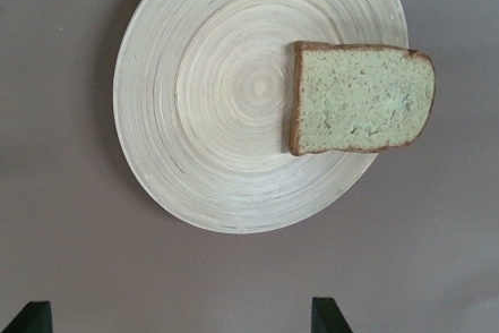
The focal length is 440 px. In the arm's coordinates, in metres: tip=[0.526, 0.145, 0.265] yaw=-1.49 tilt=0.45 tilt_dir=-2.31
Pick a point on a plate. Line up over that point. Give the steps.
Plate: pixel (204, 68)
Going straight down, the gripper lands at: (104, 98)
Offset right in the image ≈ 0.093 m
Offset up in the image ≈ 0.022 m
Image right, in the arm's axes = (cos(yaw), sin(yaw)) = (cos(-1.49), sin(-1.49)) = (0.081, -0.997)
Image up, in the arm's axes = (-sin(yaw), cos(yaw)) = (0.997, 0.081)
Move = offset right · image right + offset up · image up = 0.093 · (0.081, -0.997) + 0.022 · (0.997, 0.081) = (0.029, -0.091) m
New position = tip + move = (0.526, 0.145) + (0.029, -0.091) = (0.555, 0.054) m
Distance to move = √(0.029² + (-0.091)²) = 0.096 m
Lined up to begin with (within 0.02 m)? 0.096 ≥ 0.02, so no
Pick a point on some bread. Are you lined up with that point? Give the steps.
Bread: pixel (362, 96)
Going straight down, the gripper lands at: (104, 98)
Offset right in the image ≈ 0.248 m
Offset up in the image ≈ -0.015 m
Image right, in the arm's axes = (cos(yaw), sin(yaw)) = (cos(-1.49), sin(-1.49)) = (0.081, -0.997)
Image up, in the arm's axes = (-sin(yaw), cos(yaw)) = (0.997, 0.081)
Move = offset right · image right + offset up · image up = 0.248 · (0.081, -0.997) + (-0.015) · (0.997, 0.081) = (0.005, -0.248) m
New position = tip + move = (0.526, 0.145) + (0.005, -0.248) = (0.531, -0.103) m
Distance to move = √(0.005² + (-0.248)²) = 0.248 m
Lined up (within 0.02 m)? 0.248 ≥ 0.02, so no
